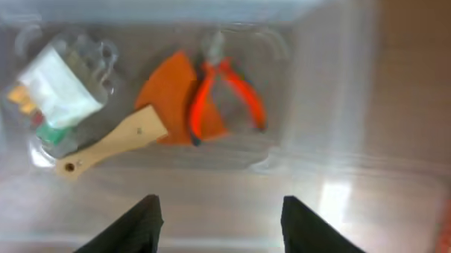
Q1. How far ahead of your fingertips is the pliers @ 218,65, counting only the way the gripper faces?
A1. 17.5 centimeters

